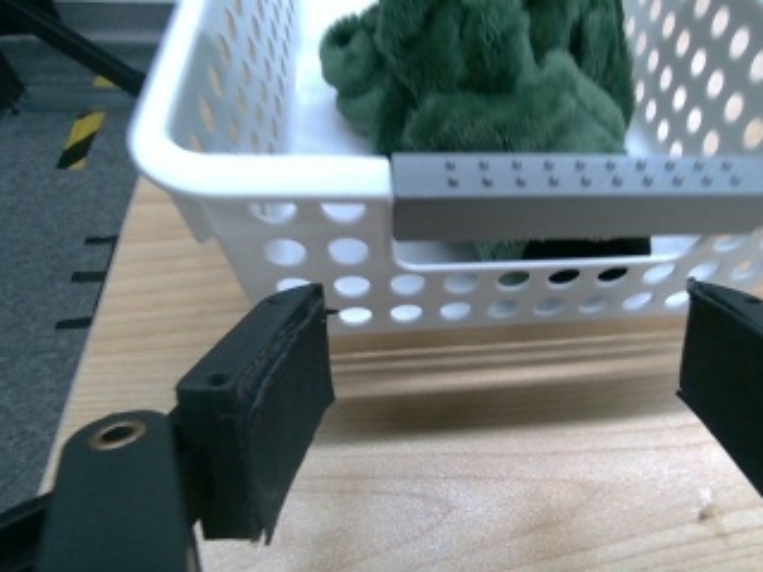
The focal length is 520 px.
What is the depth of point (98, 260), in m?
0.900
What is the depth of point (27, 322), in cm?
81.8
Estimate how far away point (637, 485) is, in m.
0.143
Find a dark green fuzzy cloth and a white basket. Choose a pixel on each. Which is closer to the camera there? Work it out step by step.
Dark green fuzzy cloth: at (485, 72), depth ~ 13.9 cm
White basket: at (308, 227), depth ~ 10.9 cm
Depths: 10.9 < 13.9
Answer: white basket
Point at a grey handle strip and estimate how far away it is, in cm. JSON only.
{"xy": [585, 196], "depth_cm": 9.9}
